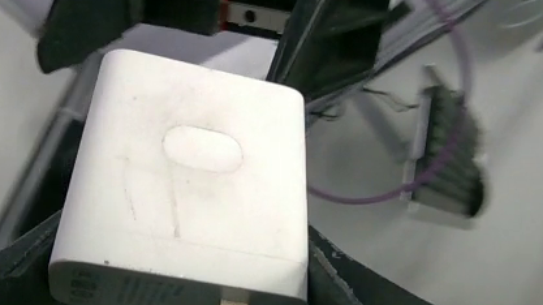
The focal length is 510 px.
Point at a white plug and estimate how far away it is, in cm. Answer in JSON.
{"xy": [185, 222], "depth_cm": 10.3}
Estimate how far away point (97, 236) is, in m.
0.10
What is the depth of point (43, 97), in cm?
64.9
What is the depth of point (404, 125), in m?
0.85
